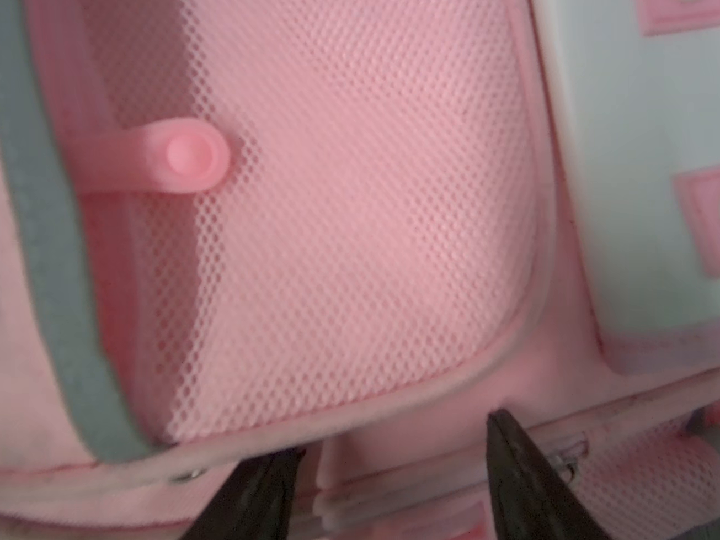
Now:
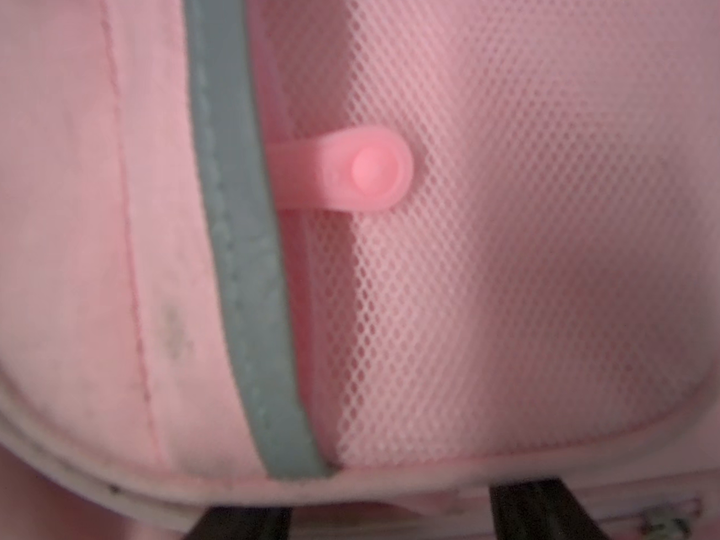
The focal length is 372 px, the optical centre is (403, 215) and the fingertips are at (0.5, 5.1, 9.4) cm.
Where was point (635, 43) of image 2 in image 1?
[424, 13]
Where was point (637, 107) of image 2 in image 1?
[431, 70]
